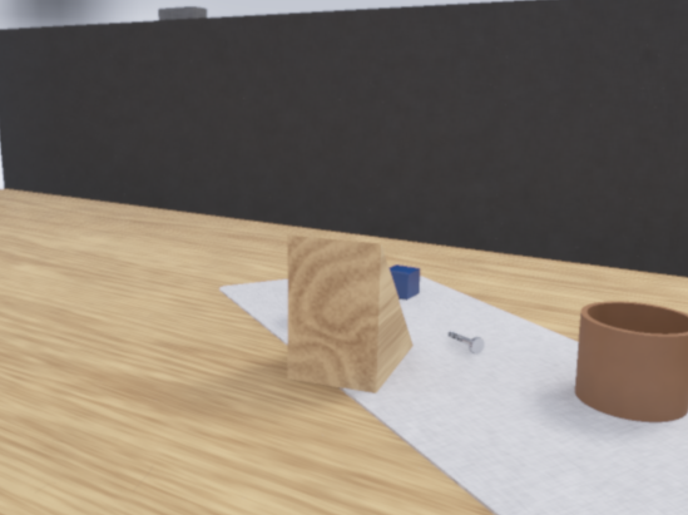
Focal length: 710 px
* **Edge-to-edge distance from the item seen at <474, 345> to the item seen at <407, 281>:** 12.2 cm
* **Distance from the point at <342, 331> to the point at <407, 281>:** 23.6 cm
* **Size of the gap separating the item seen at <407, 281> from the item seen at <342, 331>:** 12.7 cm
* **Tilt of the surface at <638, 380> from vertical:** 2 degrees
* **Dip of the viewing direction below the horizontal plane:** 13 degrees
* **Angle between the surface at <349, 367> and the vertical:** 0 degrees
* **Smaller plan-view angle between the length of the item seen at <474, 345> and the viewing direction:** 33 degrees
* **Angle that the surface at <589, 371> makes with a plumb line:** 2 degrees
